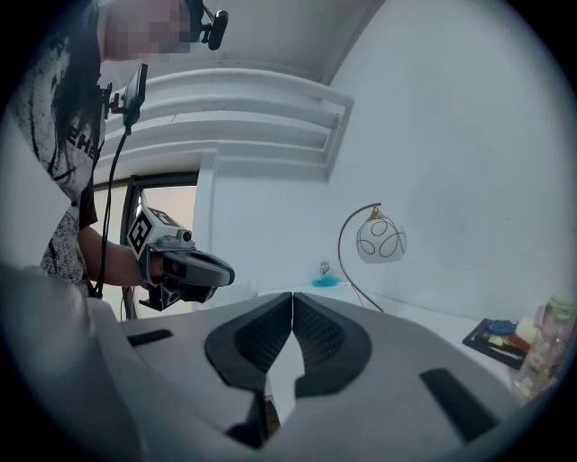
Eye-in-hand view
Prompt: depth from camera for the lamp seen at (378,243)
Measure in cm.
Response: Depth: 27.0cm.

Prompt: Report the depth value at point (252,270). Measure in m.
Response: Close to 0.854m.

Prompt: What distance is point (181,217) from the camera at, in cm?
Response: It's roughly 102.2cm from the lens.

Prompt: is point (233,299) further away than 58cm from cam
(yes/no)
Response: yes

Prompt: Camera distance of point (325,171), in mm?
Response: I'd estimate 1110mm.

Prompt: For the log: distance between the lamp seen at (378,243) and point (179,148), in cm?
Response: Around 133.2cm, point to point.

